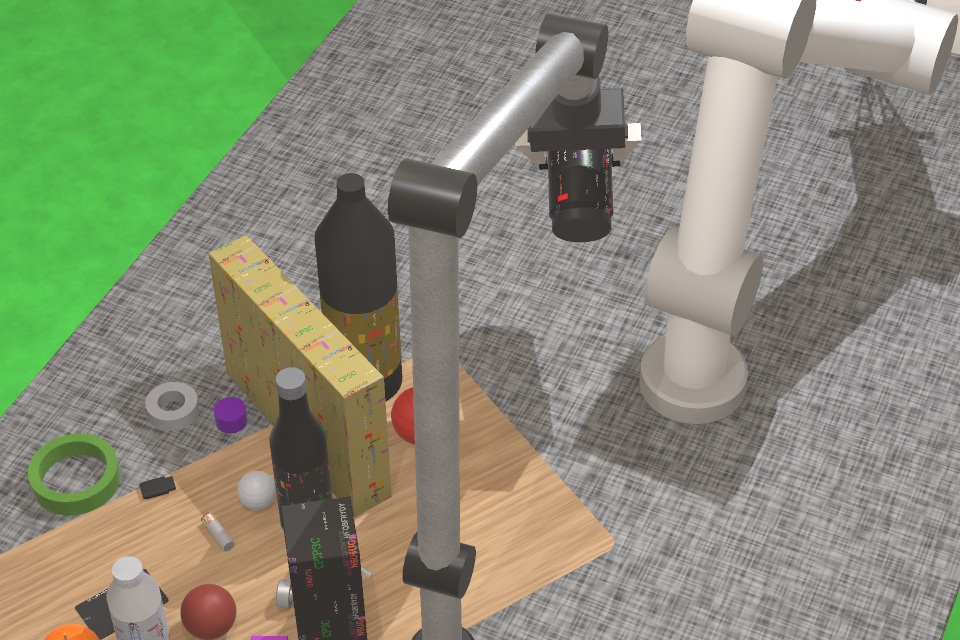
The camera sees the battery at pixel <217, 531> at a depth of 2.0 m.
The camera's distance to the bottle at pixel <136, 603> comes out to 1.8 m.
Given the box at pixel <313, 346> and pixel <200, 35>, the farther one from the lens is pixel <200, 35>.
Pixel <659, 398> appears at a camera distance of 2.1 m.
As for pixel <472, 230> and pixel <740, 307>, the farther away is pixel <472, 230>.
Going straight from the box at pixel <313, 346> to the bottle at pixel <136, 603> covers 0.3 m.
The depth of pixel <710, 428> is 2.1 m.
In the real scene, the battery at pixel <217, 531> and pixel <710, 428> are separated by 0.6 m, point to point.
